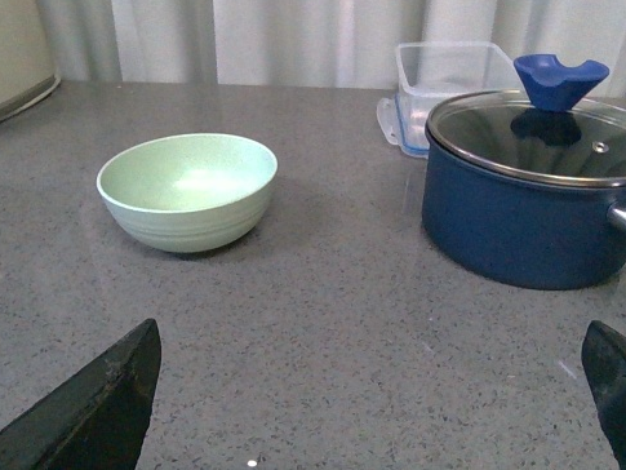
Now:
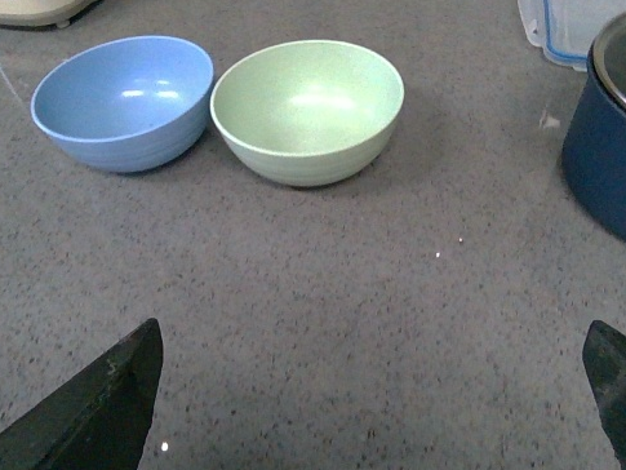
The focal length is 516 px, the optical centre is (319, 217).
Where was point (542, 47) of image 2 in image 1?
[399, 145]
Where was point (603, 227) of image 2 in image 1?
[463, 267]
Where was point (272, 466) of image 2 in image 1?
out of view
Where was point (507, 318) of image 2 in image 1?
[387, 343]
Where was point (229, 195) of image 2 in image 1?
[115, 269]
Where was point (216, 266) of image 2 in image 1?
[98, 329]
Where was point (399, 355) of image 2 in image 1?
[287, 385]
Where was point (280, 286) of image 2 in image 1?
[166, 339]
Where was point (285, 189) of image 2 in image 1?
[173, 259]
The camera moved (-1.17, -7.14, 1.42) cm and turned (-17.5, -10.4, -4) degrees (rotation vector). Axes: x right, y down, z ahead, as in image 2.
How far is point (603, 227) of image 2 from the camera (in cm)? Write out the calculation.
Same point in image 1: (463, 267)
Lens distortion: small
Corrected for the turn = (463, 267) rotated by (17.5, 10.4, 4) degrees = (576, 120)
Parallax in y = 120 - 227 = -107 px
Pixels from centre = 120 - 217 = -97 px
Depth = (focal length * move down - pixels from centre * move ahead) / parallax = (516 * (-7.14) - (-97) * 1.42) / (-107) = (-3684.24 - (-137.74)) / (-107) = -3546.5 / (-107) = 33.1 cm
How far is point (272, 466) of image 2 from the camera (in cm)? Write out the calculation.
Same point in image 1: out of view, so can't triangulate
Estimated depth: about 24.4 cm
